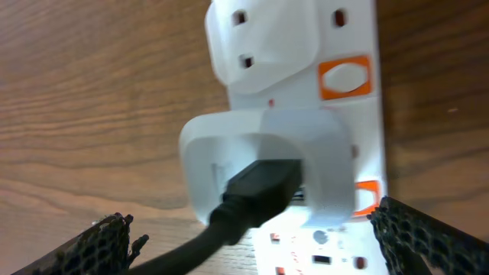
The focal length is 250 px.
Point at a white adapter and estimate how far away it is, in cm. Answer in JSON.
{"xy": [293, 46], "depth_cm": 10.0}
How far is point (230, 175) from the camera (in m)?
0.090
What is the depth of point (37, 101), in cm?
21.5
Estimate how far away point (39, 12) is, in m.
0.189
